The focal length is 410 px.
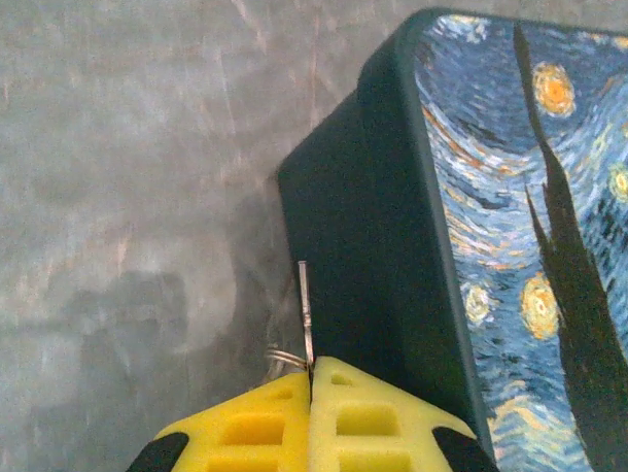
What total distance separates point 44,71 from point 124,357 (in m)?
0.086

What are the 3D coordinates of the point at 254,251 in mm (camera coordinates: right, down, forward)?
(-19, 5, 131)

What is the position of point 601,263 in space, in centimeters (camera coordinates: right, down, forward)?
(5.9, 0.6, 8.4)

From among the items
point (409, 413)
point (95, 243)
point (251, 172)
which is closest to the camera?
point (409, 413)

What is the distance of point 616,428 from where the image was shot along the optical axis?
0.258 feet

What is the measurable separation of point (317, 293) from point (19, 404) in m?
0.082

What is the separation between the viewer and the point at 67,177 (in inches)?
4.44

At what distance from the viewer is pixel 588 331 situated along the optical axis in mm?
80

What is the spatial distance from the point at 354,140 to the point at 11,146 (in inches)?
3.70

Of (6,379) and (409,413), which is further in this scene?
(6,379)

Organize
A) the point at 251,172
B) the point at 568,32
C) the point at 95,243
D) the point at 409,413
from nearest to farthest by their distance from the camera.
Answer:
1. the point at 409,413
2. the point at 568,32
3. the point at 95,243
4. the point at 251,172

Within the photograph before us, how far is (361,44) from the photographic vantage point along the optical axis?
16.3cm

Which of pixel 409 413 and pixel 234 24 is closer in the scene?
pixel 409 413

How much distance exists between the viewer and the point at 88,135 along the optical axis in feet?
0.383

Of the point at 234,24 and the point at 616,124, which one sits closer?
the point at 616,124

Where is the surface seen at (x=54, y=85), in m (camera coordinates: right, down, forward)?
(-0.076, -0.044, 0.115)

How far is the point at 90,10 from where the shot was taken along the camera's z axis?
0.123m

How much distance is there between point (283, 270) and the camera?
134 mm

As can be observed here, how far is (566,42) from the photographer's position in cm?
9.0

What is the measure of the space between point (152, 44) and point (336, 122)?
0.074m

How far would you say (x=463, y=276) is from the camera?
0.232 feet

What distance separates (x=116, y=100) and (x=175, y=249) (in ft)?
0.161
